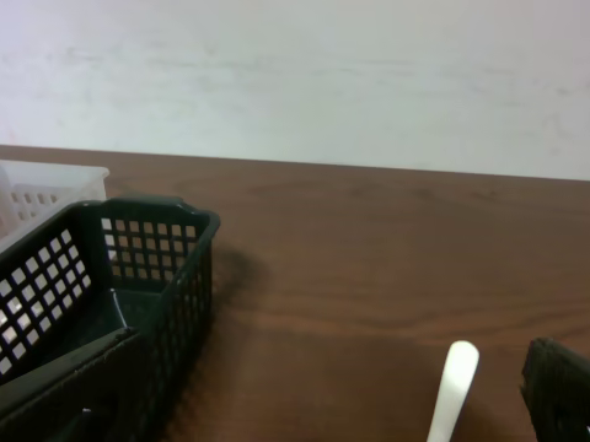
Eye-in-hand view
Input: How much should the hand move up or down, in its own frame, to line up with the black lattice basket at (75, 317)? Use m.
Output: down by 0.132 meters
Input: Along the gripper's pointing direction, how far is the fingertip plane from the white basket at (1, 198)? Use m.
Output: 0.269 meters
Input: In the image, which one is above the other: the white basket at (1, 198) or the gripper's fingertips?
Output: the white basket at (1, 198)
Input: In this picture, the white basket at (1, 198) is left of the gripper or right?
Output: left
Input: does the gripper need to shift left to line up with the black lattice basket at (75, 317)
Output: yes
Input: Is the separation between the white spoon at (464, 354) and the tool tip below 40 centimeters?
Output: yes
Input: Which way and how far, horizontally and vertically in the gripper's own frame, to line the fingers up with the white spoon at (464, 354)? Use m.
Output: right by 0.102 meters / down by 0.155 meters
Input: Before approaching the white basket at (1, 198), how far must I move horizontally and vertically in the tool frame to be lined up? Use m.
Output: left by 0.311 meters / down by 0.064 meters
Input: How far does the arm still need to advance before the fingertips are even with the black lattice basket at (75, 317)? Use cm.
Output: 18.2 centimeters
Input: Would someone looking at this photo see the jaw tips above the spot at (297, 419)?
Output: yes
